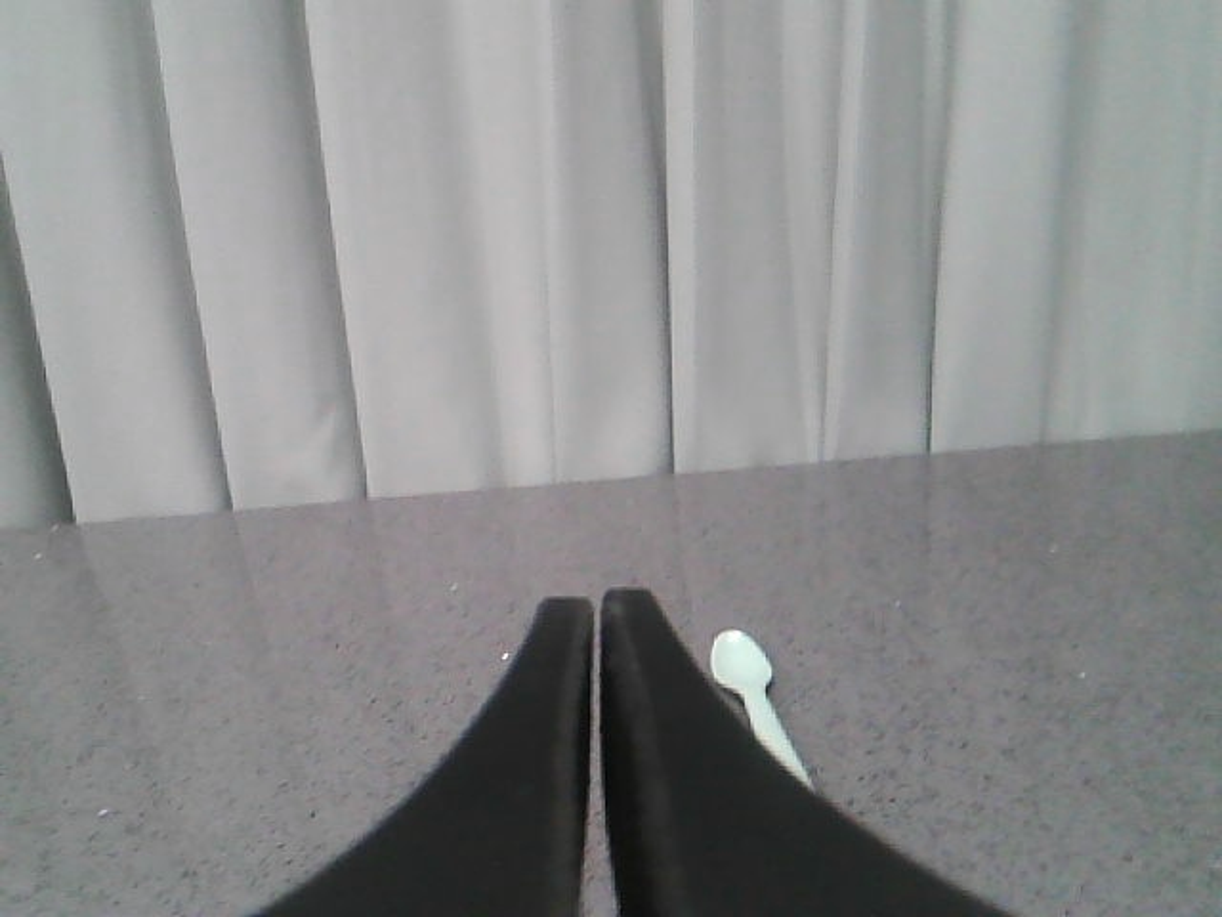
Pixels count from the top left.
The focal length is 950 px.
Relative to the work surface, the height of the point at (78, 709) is 0 millimeters.
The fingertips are 247 millimeters off the work surface.
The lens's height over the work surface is 314 millimeters.
